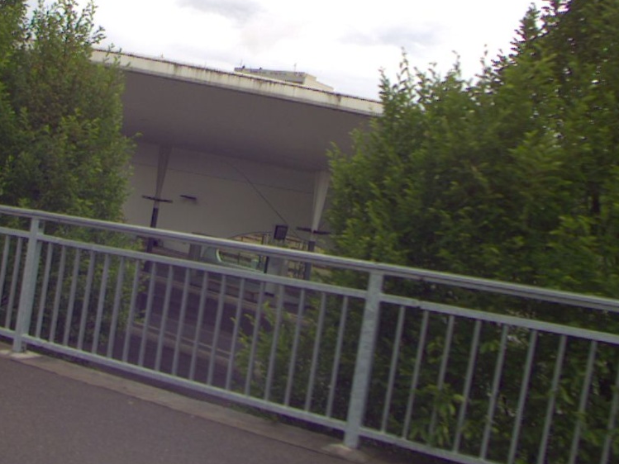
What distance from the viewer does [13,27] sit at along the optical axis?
300 inches

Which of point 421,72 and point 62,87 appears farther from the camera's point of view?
point 62,87

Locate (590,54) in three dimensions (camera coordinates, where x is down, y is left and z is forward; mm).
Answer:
(-1068, -1704, 5465)

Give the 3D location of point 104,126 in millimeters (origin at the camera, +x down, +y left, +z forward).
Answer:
(-989, 1995, 7730)

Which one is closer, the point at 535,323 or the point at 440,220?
the point at 535,323

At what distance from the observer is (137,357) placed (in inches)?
994

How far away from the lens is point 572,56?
5.78m

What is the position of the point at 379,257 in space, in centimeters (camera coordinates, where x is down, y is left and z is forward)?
(14, -39, 495)

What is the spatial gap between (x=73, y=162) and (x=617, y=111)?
14.2 feet

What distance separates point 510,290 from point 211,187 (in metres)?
50.6

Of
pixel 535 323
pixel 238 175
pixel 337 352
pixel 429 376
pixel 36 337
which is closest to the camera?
pixel 535 323

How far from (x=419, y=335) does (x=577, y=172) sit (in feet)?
3.88

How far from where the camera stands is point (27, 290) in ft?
18.0

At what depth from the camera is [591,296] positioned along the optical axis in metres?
4.27

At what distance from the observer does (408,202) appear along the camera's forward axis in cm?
494

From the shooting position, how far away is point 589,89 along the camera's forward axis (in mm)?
5120

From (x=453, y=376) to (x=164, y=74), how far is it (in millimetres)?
11932

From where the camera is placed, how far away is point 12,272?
6.64 m

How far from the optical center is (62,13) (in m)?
7.54

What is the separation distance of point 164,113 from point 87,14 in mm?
10256

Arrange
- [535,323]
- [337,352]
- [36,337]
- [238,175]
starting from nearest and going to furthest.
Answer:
1. [535,323]
2. [337,352]
3. [36,337]
4. [238,175]

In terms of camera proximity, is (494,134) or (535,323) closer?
(535,323)

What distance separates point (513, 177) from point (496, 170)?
0.35 ft
